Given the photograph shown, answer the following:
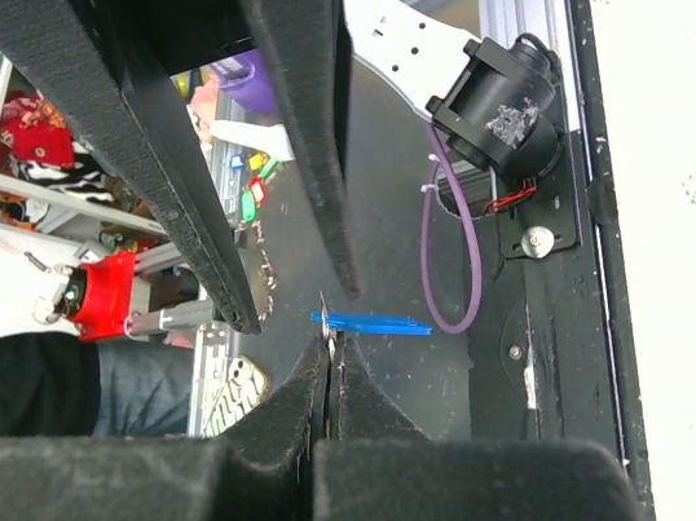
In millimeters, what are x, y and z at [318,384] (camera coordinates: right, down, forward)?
(-6, 26, 105)

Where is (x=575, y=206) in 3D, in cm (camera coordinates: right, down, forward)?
(19.8, -4.7, 44.0)

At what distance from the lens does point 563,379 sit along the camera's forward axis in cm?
41.7

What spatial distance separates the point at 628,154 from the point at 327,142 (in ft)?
1.331

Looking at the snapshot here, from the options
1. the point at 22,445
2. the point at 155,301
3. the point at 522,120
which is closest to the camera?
the point at 22,445

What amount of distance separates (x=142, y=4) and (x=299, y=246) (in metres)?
0.551

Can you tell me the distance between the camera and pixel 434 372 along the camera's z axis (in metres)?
0.497

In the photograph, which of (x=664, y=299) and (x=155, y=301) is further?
(x=155, y=301)

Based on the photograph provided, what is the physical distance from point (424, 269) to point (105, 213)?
5.590 ft

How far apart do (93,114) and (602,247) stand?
422 millimetres

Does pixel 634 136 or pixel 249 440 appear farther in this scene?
pixel 634 136

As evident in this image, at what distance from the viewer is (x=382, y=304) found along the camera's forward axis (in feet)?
1.839

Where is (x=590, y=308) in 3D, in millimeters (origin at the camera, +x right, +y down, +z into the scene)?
(202, 40, 416)

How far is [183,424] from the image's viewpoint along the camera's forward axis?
3.585ft

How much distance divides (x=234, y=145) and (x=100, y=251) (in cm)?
155.0

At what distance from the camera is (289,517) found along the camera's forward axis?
0.164 feet

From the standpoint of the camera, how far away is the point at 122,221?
1.957 metres

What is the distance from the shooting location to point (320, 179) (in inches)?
4.22

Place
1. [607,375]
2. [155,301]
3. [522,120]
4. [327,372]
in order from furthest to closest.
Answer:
[155,301]
[607,375]
[522,120]
[327,372]

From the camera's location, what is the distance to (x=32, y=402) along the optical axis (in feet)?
3.021

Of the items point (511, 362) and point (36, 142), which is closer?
point (511, 362)

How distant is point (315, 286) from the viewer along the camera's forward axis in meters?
0.635

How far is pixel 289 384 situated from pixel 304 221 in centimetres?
57.9
